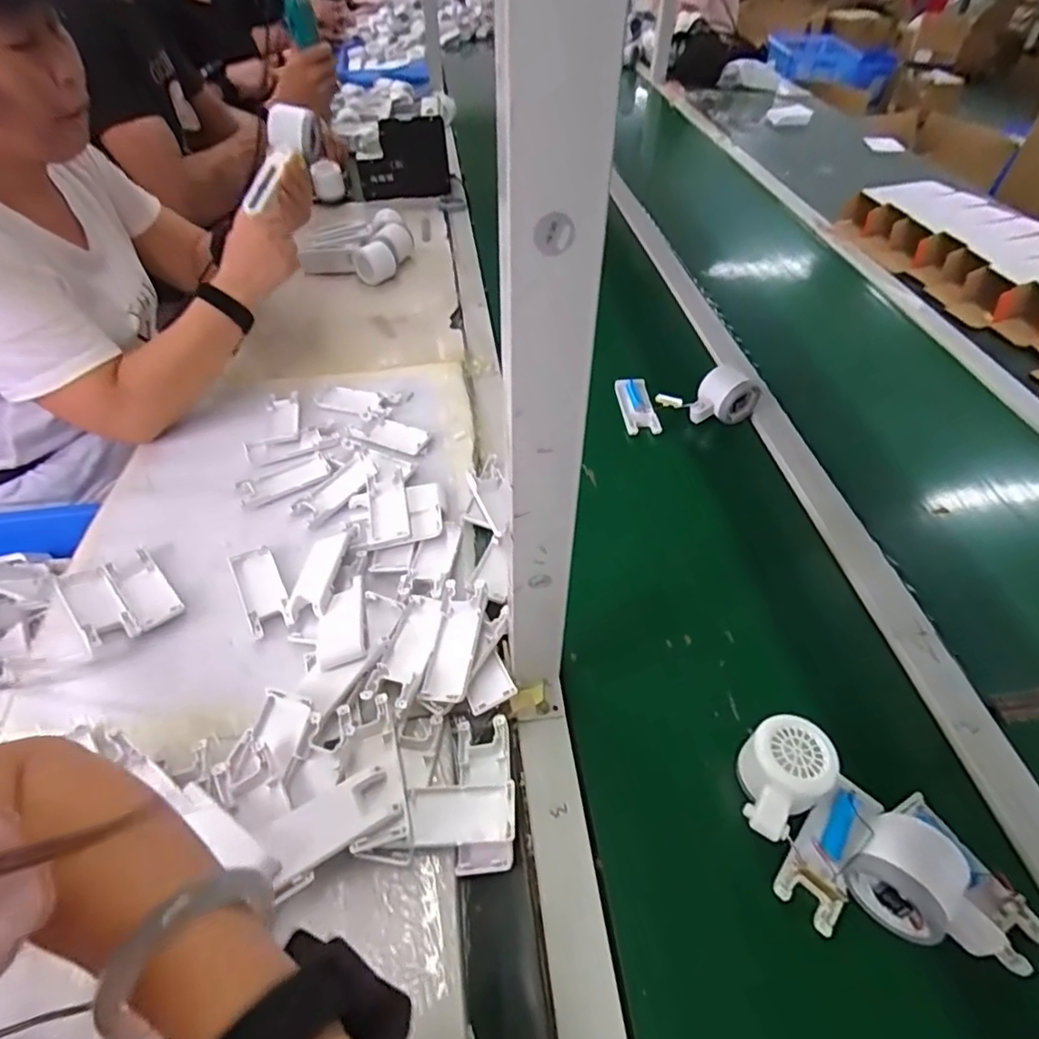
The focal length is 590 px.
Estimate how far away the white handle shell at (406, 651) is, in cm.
49.8
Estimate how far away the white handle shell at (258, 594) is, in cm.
55.6
